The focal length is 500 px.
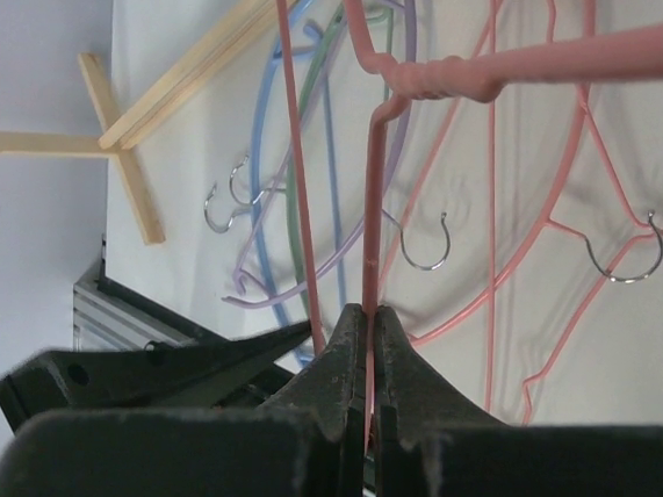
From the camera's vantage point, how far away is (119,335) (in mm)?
763

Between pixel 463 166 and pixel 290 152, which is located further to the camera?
pixel 290 152

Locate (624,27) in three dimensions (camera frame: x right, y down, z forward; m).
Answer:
(0.205, -0.155, 0.333)

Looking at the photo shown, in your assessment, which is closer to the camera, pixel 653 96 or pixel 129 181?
pixel 653 96

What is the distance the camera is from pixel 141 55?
64.6cm

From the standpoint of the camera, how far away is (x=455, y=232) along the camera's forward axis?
17.06 inches

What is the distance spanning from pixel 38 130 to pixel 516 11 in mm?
642

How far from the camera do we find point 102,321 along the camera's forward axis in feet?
2.574

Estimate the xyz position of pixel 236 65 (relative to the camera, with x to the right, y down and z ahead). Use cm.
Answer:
(-10.1, -19.7, 55.3)

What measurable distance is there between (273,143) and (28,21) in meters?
0.394

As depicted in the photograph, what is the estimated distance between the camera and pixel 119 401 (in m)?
0.158

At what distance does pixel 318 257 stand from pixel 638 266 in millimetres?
296

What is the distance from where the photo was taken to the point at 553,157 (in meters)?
0.376

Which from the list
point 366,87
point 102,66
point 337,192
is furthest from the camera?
point 102,66

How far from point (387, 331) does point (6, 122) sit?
741 mm

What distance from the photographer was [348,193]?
492 mm

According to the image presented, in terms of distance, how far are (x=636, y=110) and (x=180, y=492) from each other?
1.304 feet

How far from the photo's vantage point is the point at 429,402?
77 mm

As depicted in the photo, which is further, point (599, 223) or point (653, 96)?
point (599, 223)

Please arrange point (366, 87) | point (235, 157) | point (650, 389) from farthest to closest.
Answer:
1. point (235, 157)
2. point (366, 87)
3. point (650, 389)

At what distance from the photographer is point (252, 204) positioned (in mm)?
566

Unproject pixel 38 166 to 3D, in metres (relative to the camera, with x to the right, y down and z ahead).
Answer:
(-0.406, -0.114, 0.735)

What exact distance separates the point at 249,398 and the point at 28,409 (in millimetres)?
470
